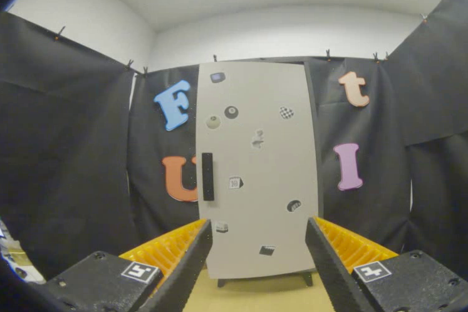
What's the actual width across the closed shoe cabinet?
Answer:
The closed shoe cabinet is roughly 37.8 centimetres across.
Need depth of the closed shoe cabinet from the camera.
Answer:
The closed shoe cabinet sits 63.0 centimetres from the camera.
